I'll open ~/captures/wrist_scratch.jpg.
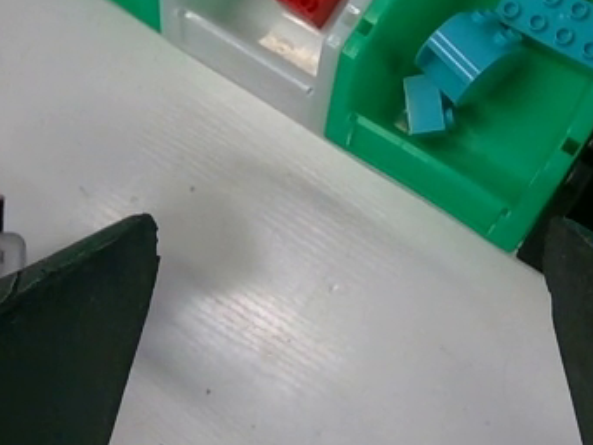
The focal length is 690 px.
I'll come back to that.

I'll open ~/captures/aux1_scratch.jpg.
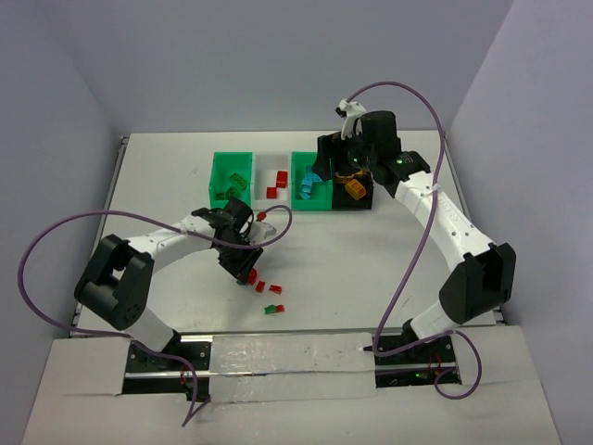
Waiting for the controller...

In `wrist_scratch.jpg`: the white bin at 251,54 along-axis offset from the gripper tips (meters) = 0.200
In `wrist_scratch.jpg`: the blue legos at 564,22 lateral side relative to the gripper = right
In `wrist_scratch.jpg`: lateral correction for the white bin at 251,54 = left
